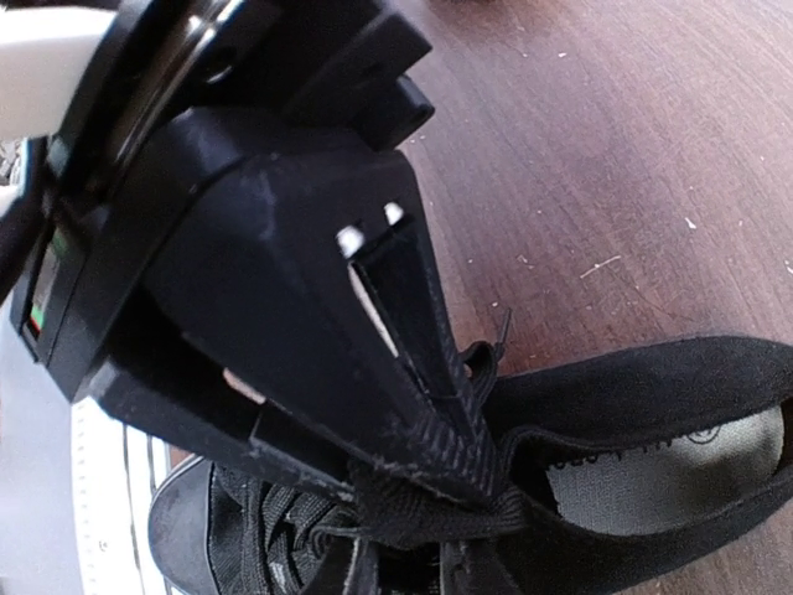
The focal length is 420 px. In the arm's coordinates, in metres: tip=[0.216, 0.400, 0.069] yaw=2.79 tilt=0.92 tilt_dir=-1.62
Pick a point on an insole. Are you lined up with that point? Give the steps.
Insole: at (653, 489)
Where the gripper would land if it went straight down: (409, 520)
Error right in the picture: about 0.064 m
Error up in the picture: about 0.000 m
Picture right, in the arm's axes = (cos(yaw), sin(yaw)) = (cos(2.79), sin(2.79)) = (-0.939, 0.344)
Picture up, in the arm's axes = (-sin(yaw), cos(yaw)) = (-0.344, -0.939)
Move = error right * picture right + error up * picture up = 0.064 * (-0.939, 0.344) + 0.000 * (-0.344, -0.939) = (-0.060, 0.022) m
Target = tip + move = (0.216, 0.400) + (-0.060, 0.022) = (0.156, 0.422) m
Length of the move = sqrt((-0.060)^2 + 0.022^2) = 0.064 m
Lined up (within 0.02 m)? 0.064 >= 0.02, so no
